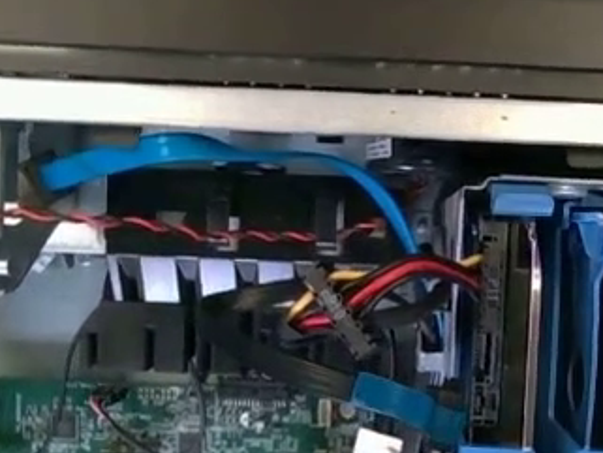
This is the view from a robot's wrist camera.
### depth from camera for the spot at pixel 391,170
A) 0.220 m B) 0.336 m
A)

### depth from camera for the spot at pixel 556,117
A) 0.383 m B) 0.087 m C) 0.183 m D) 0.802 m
C)

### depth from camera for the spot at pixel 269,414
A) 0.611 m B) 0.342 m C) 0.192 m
B)

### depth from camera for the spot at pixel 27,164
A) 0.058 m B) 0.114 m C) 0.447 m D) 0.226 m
D)

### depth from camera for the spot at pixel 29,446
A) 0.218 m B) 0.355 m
B)

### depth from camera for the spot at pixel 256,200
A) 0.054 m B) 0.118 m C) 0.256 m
C)

